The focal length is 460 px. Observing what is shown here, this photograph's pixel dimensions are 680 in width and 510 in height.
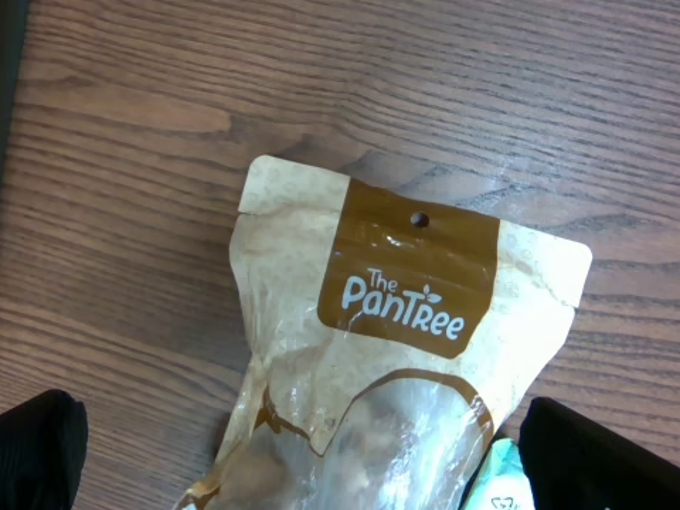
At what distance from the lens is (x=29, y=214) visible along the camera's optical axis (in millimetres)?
223

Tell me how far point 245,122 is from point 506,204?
0.124 m

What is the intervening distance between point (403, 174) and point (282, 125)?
0.196 ft

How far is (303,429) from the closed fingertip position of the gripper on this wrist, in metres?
0.094

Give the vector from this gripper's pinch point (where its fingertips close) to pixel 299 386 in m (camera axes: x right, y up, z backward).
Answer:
(-0.007, -0.018, -0.088)

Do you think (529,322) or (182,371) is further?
(182,371)

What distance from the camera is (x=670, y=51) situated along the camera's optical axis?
0.661 feet

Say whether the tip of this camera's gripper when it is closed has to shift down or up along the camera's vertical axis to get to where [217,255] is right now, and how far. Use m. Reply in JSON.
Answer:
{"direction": "up", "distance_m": 0.034}

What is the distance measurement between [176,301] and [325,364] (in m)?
0.090

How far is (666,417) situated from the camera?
219mm

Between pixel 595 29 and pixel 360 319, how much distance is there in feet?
0.515

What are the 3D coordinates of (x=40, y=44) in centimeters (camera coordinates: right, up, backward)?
(-14.8, 10.4, -21.2)

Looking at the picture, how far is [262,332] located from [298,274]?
2.9 cm

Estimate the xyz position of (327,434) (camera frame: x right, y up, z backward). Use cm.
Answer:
(-0.5, -7.0, -18.0)

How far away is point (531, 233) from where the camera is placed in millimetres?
211

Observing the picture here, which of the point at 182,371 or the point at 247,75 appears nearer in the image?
the point at 247,75

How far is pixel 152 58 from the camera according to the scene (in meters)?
0.211

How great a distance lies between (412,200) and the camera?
205mm

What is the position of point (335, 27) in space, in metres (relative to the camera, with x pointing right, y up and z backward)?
(-0.003, 0.102, -0.206)

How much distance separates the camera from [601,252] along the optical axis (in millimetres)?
212

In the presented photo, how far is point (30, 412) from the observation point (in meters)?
0.077

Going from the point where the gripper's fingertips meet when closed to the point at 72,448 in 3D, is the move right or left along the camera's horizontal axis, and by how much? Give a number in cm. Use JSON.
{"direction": "left", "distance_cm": 4.7}

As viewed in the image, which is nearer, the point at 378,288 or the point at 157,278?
the point at 378,288

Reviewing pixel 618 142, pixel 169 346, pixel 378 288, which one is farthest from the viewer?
pixel 169 346

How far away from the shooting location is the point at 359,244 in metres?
0.188

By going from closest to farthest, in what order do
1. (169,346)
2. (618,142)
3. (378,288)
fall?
(378,288) < (618,142) < (169,346)

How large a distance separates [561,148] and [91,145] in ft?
0.719
